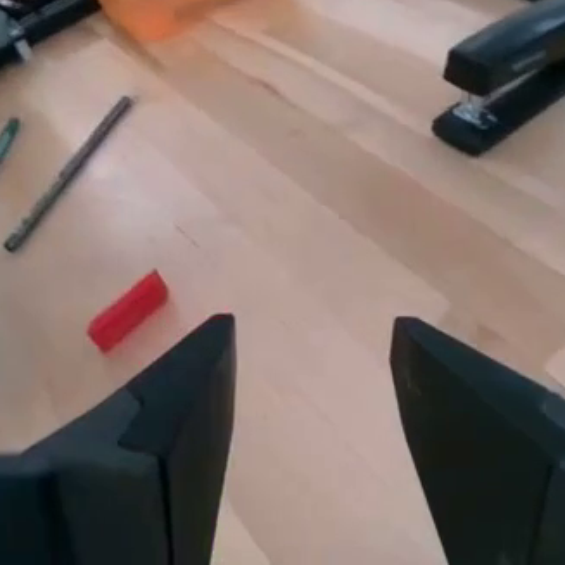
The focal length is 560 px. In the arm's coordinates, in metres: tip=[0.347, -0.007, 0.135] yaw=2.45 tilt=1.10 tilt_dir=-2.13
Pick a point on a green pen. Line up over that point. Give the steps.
Green pen: pixel (4, 142)
Going straight down, the gripper lands at: (378, 544)
Gap right in the picture ~ -0.252 m
Gap up in the picture ~ 0.301 m
Picture right, in the arm's axes = (cos(yaw), sin(yaw)) = (cos(2.45), sin(2.45)) = (-0.770, 0.638)
Picture up, in the arm's axes = (-sin(yaw), cos(yaw)) = (-0.638, -0.770)
Move = gap right * picture right + gap up * picture up = -0.252 * (-0.770, 0.638) + 0.301 * (-0.638, -0.770) = (0.002, -0.393) m
New position = tip + move = (0.347, -0.007) + (0.002, -0.393) = (0.349, -0.400) m
Distance to move = sqrt(0.002**2 + (-0.393)**2) = 0.393 m
Lined up before the move (within 0.02 m)? 0.393 >= 0.02, so no
